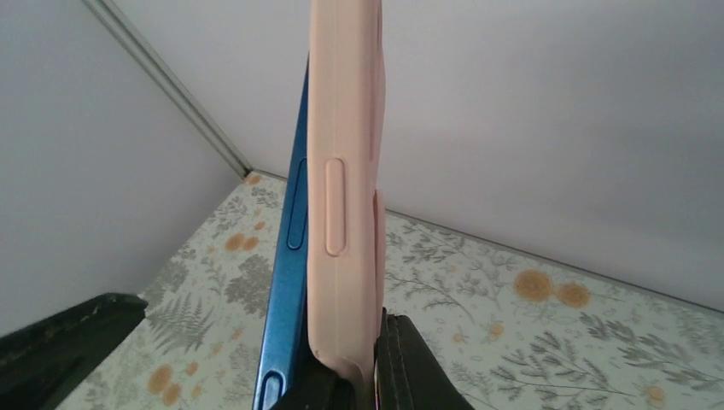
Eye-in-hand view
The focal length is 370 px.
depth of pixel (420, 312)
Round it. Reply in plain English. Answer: The depth of pixel (420, 312) is 17 in.
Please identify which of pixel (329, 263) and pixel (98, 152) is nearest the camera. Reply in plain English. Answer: For pixel (329, 263) versus pixel (98, 152), closer to the camera is pixel (329, 263).
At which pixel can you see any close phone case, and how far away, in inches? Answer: (341, 214), 3 in
